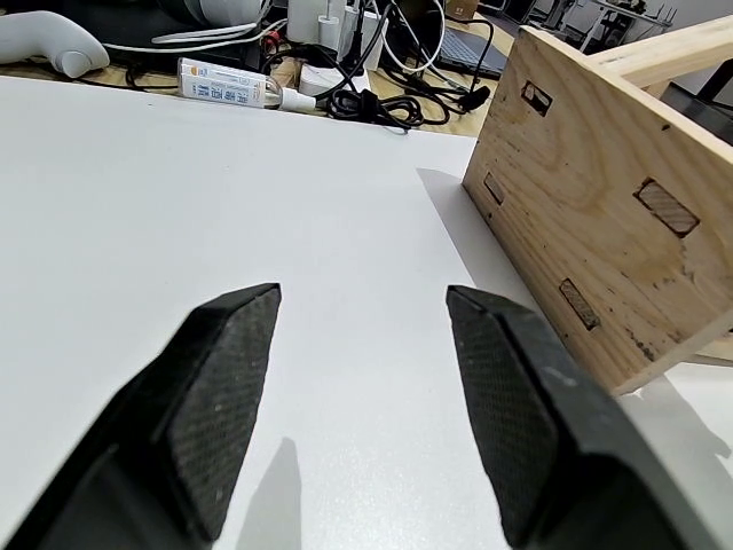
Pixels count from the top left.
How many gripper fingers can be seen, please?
Two gripper fingers can be seen.

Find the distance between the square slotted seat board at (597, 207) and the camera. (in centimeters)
21.8 centimeters, roughly.

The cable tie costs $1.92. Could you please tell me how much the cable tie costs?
$1.92

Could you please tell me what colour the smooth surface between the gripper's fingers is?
The surface between the gripper's fingers is white.

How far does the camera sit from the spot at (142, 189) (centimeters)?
About 25.5 centimeters.

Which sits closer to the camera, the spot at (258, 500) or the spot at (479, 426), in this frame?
Going with the spot at (479, 426).

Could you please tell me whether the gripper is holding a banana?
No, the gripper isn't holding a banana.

